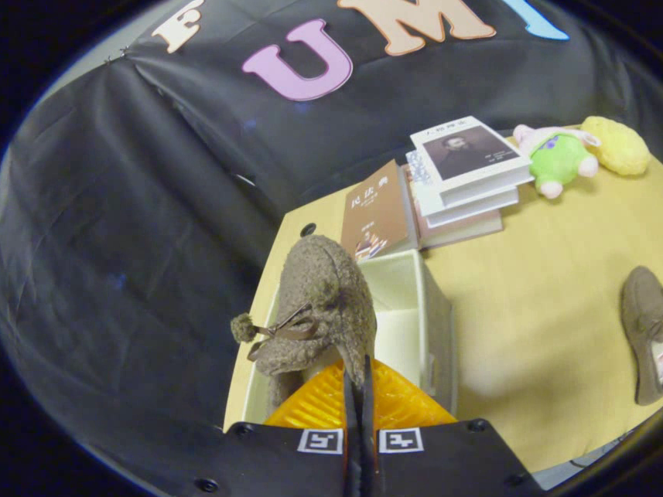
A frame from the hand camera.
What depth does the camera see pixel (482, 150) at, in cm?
36.1 cm.
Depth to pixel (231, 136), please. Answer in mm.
790 mm.
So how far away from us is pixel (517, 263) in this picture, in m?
0.319 m.
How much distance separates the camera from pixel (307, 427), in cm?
7.3 cm.
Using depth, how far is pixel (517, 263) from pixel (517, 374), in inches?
7.7 in.
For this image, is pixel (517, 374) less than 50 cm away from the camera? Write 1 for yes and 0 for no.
1
